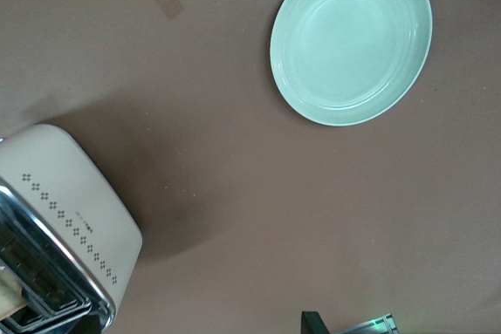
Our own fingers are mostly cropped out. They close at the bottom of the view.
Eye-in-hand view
Give the two-axis move, ignoring depth, that centers the gripper on the toaster @ (x=28, y=200). Answer: 19.3cm to the left, 3.8cm up.
Should the hand be moved left or right to match up with the green plate @ (x=350, y=41)? Answer: Right.
how far forward along the gripper's pointing direction is the toaster @ (x=28, y=200) relative to the finger tips Answer: 18.7cm.
